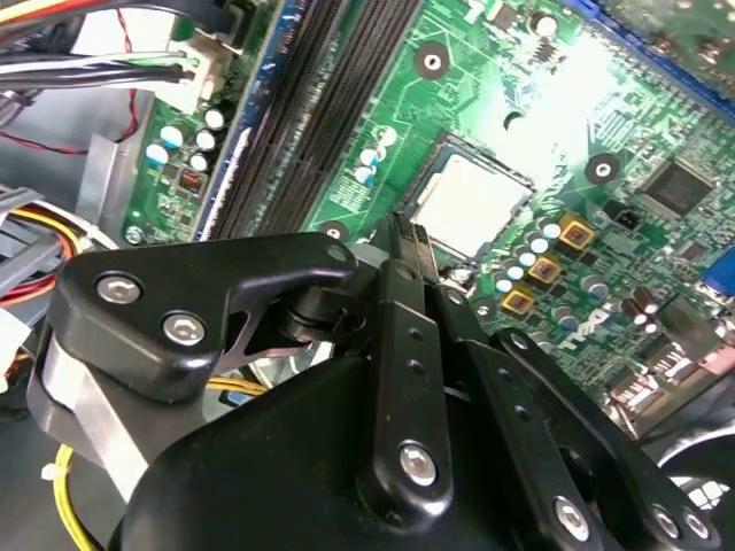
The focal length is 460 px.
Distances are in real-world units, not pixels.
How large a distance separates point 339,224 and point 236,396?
0.418ft

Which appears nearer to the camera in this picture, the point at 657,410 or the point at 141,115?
the point at 141,115

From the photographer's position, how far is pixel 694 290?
0.632ft

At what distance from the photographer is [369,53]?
151 millimetres

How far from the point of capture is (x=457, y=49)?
152mm

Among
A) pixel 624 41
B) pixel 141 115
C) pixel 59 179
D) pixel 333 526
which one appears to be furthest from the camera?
pixel 59 179

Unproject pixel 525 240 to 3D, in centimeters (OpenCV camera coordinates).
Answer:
(6.5, -1.3, 18.6)

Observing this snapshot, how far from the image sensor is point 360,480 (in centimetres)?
6.3

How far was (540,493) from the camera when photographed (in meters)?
0.07

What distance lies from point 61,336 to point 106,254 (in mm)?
15

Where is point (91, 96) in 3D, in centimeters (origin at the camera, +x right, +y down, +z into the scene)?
(-10.9, -7.0, 17.8)

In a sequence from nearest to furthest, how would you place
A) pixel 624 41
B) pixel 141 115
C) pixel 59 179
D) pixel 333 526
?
pixel 333 526 → pixel 624 41 → pixel 141 115 → pixel 59 179

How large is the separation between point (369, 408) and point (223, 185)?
0.11 meters

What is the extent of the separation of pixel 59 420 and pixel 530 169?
16.2 cm

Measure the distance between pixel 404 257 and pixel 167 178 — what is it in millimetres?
107

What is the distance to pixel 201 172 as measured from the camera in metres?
0.17

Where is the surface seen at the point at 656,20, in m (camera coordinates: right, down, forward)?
(0.073, -0.064, 0.113)

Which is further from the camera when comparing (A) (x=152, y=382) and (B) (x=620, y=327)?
(B) (x=620, y=327)

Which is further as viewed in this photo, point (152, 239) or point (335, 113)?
point (152, 239)

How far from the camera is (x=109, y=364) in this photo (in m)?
0.07

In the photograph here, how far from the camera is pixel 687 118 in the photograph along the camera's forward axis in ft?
0.52

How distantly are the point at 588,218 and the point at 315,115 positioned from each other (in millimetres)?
114

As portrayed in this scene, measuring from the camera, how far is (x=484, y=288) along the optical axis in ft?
0.66
